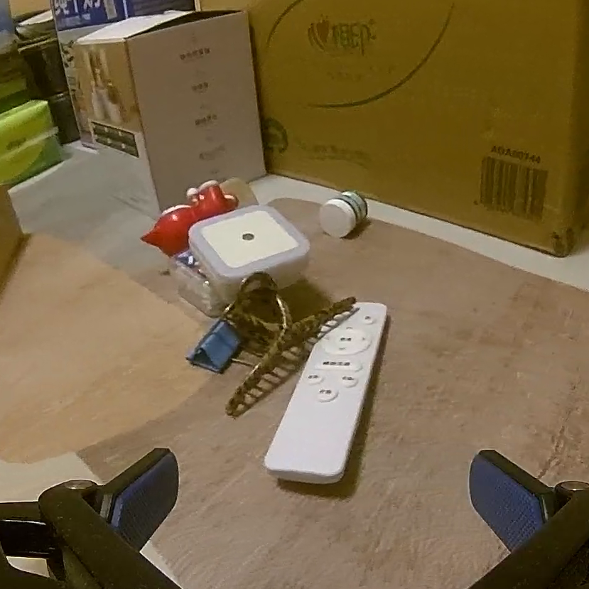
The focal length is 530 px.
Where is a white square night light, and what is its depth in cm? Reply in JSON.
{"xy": [249, 249], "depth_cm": 32.0}
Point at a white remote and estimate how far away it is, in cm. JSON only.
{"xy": [329, 393], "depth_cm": 27.9}
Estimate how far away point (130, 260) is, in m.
0.430
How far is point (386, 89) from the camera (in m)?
0.401
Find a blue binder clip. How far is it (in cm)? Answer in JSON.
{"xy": [212, 352], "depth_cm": 31.6}
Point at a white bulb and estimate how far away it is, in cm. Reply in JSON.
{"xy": [343, 213], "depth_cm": 41.7}
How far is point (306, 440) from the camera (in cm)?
25.5
